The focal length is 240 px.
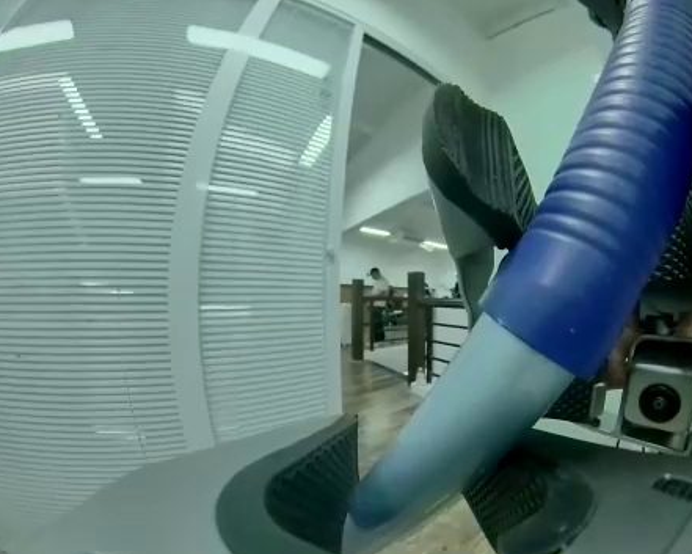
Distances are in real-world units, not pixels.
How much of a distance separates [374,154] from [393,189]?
0.915 m

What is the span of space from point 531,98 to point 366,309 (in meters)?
3.686

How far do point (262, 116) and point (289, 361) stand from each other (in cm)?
85.3

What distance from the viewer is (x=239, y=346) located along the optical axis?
28.06 inches

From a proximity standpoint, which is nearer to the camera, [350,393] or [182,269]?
[182,269]

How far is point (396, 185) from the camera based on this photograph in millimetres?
3088

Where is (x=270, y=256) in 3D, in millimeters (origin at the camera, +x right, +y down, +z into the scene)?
(-244, -67, 779)

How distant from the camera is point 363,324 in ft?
13.348

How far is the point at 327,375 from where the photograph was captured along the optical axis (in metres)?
0.828

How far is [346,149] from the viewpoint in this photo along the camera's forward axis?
0.921 m

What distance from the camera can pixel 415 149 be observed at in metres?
2.763

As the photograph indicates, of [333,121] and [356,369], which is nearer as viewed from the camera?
[333,121]

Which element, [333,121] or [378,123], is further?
[378,123]

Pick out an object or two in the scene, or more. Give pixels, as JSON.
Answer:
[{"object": "pale shaft", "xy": [444, 430]}]

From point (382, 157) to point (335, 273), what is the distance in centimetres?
318.1

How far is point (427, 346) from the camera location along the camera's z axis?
2404 millimetres

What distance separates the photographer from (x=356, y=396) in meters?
2.421

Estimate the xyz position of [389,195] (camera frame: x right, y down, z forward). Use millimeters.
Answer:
(582, -1152, 3214)
